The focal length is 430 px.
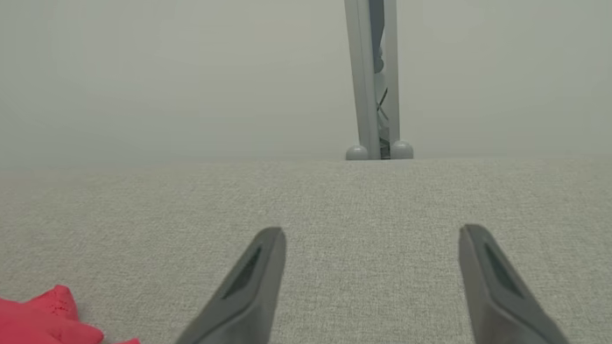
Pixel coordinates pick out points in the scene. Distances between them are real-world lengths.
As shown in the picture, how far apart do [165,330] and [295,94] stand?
0.507 metres

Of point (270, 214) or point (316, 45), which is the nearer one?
point (270, 214)

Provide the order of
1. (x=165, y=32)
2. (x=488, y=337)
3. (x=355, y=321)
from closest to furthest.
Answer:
(x=488, y=337) → (x=355, y=321) → (x=165, y=32)

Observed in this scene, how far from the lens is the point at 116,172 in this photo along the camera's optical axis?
490 mm

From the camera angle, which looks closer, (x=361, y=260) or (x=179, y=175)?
(x=361, y=260)

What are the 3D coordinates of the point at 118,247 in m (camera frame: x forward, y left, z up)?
(0.344, 0.141, -0.058)

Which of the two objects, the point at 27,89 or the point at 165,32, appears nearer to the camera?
the point at 165,32

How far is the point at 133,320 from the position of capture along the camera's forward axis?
0.271m

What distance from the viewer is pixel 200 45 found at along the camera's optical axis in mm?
700

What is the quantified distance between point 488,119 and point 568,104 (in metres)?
0.124

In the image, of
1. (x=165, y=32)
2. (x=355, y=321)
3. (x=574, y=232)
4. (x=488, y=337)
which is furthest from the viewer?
(x=165, y=32)

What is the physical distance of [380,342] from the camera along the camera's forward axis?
0.224m

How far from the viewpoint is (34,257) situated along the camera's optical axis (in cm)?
34.9

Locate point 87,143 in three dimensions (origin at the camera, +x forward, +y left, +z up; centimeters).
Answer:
(81.8, 38.0, 4.9)

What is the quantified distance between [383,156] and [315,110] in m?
0.143

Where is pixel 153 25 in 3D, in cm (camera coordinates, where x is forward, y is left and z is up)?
(69.5, 22.5, 21.8)

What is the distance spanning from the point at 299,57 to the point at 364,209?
0.402 m

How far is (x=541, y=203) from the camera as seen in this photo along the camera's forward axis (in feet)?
1.044

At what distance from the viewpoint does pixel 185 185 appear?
0.432 meters

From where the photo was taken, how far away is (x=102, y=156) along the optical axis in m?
0.826

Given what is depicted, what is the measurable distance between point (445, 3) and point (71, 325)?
1.924 ft

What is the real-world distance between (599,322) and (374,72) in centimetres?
53.4

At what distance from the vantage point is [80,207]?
0.413 metres
